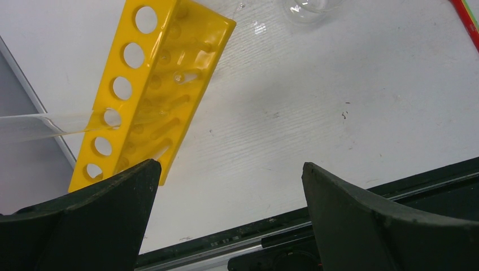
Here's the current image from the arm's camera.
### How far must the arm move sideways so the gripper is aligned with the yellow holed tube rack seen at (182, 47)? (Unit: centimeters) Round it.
left by 6

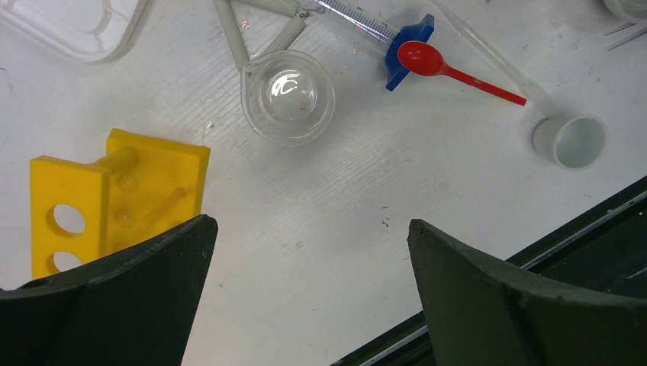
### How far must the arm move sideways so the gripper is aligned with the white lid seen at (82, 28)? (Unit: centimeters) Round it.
left by 17

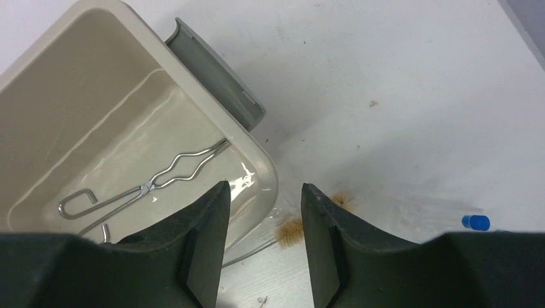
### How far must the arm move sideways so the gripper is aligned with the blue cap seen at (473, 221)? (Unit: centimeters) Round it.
right by 17

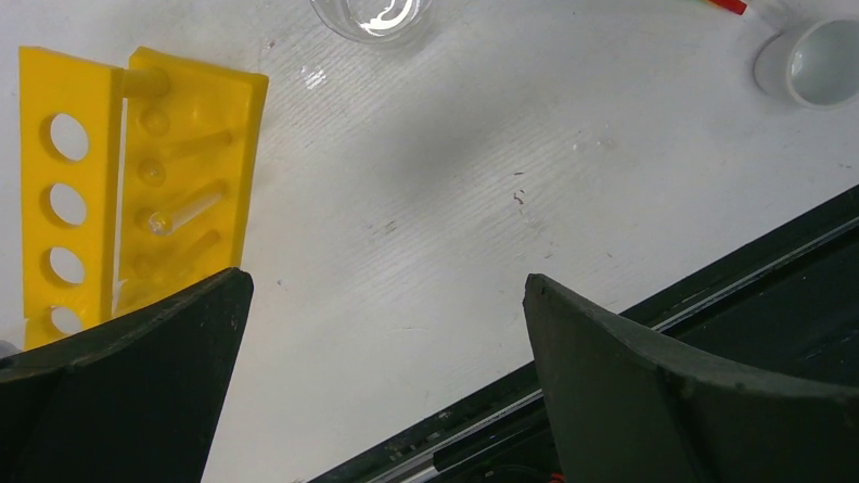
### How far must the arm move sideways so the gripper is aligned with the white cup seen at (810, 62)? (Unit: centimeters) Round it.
right by 23

